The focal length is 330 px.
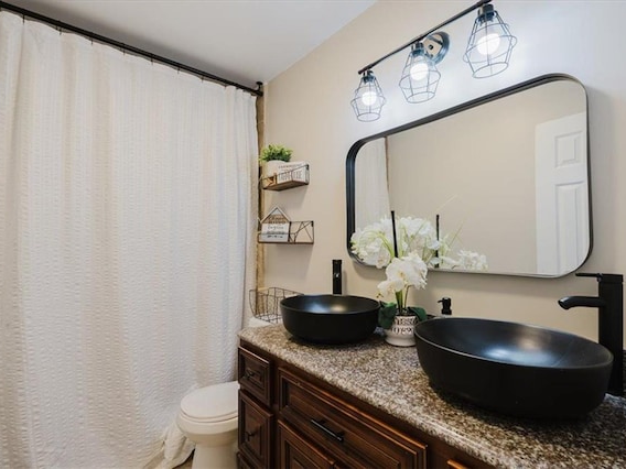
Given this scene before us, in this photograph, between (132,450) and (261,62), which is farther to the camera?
(261,62)

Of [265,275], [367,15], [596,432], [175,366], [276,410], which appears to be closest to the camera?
[596,432]

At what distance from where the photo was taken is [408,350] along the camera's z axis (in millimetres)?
1204

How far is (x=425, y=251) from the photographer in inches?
53.6

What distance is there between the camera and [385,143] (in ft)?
5.18

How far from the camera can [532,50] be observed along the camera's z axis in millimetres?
1115

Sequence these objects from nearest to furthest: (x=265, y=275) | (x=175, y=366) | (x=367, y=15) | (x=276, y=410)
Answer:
(x=276, y=410) < (x=367, y=15) < (x=175, y=366) < (x=265, y=275)

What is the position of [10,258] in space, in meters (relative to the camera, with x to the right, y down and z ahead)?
(-1.44, 0.11, 1.53)

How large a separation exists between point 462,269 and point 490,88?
0.67 metres

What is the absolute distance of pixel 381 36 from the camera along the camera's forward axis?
63.1 inches

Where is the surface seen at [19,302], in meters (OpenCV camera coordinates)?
(-1.39, 0.32, 1.52)

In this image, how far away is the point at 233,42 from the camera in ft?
6.38

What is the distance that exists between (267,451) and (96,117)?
6.13ft

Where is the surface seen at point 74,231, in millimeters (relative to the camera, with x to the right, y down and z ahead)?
(-1241, -14, 1679)

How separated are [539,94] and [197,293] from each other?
196cm

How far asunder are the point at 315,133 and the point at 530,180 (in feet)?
3.94

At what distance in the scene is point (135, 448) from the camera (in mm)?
1786

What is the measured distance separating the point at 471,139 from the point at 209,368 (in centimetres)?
194

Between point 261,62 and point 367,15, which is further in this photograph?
point 261,62

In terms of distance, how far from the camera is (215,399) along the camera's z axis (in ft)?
5.86

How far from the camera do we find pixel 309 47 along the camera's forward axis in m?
2.01

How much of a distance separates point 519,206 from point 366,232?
548 mm

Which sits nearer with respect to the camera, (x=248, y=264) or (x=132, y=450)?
(x=132, y=450)
